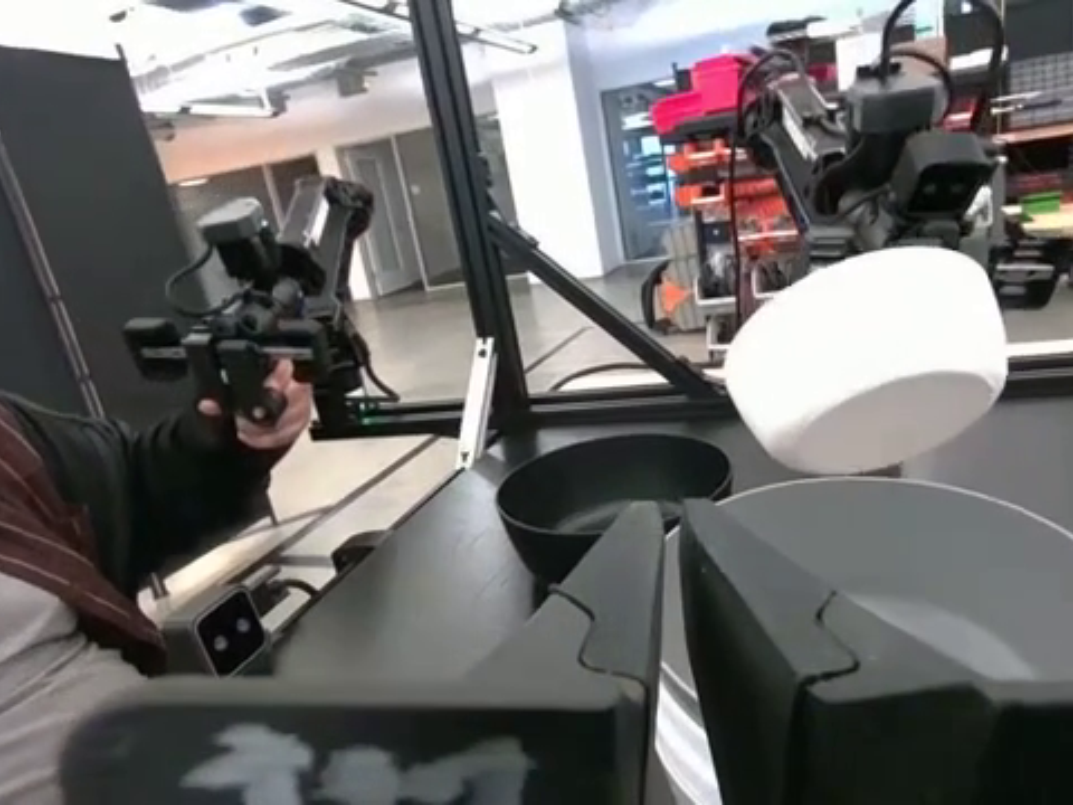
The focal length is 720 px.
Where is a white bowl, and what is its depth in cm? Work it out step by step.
Position in the image: (866, 365)
Edges: (738, 406), (1001, 318)
Size in pixels = sqrt((1001 - 738)**2 + (406 - 318)**2) = 277 px
Actual size ~ 14.4 cm
Distance = focal length * actual size / size in pixels = 720 * 14.4 / 277 = 37.4 cm
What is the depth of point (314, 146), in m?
4.73
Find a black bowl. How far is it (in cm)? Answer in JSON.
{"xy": [573, 488], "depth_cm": 54.9}
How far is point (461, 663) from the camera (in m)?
0.42
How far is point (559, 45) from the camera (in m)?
4.76
